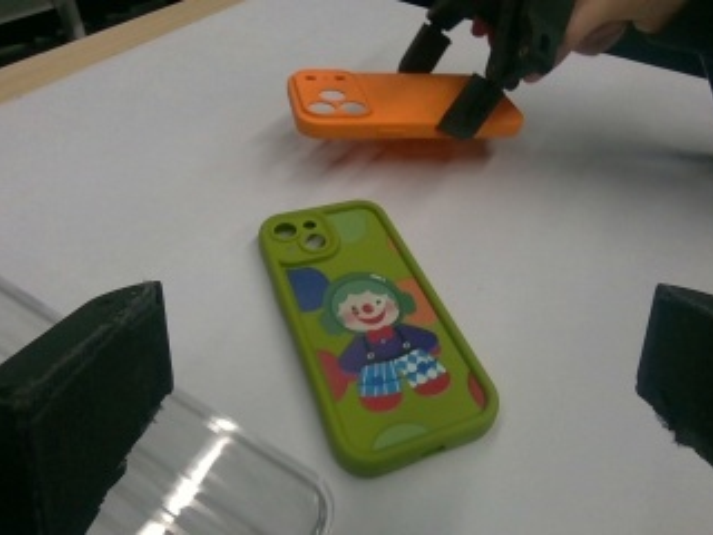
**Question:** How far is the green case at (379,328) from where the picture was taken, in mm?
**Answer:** 231 mm

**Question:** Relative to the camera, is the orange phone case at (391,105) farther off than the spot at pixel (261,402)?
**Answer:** yes

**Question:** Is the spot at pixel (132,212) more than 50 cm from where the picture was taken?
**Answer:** no

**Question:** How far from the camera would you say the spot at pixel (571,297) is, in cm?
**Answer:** 27.2 cm

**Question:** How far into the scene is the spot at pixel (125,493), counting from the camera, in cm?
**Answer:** 18.2 cm

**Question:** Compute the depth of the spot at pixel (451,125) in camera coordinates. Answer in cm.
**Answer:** 29.3 cm

